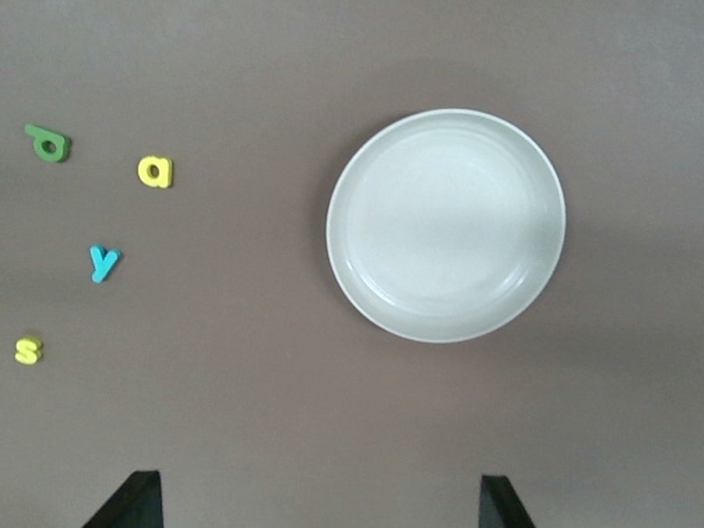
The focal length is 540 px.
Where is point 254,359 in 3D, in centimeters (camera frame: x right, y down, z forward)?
(-9.2, 9.2, 51.4)

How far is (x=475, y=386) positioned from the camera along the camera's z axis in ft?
1.706

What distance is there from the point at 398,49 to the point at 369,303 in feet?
0.688

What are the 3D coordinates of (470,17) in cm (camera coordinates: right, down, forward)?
(9.1, -19.0, 42.2)

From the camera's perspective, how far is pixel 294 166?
1.503ft

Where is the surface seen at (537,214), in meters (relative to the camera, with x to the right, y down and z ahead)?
(0.157, -0.042, 0.457)

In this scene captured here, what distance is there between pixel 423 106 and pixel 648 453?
42.0 cm

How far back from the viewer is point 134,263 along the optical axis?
1.592 ft

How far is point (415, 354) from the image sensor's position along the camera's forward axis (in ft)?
1.674

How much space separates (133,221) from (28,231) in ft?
0.309

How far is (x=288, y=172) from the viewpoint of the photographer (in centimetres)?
45.9

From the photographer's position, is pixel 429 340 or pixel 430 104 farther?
pixel 429 340

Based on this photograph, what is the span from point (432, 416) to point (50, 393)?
377 millimetres

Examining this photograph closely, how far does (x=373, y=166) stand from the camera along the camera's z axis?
0.449 meters

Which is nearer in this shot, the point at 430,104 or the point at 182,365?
the point at 430,104

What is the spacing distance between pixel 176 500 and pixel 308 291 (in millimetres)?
281

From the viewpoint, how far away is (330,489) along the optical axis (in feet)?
1.836

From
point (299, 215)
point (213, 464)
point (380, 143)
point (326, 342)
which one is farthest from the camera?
point (213, 464)

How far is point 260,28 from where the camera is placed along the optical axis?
42.6cm

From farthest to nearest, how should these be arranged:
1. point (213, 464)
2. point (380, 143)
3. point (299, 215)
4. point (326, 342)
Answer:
point (213, 464), point (326, 342), point (299, 215), point (380, 143)

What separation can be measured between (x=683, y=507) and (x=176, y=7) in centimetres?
68.9

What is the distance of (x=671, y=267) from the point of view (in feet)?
1.580

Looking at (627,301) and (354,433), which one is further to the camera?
(354,433)
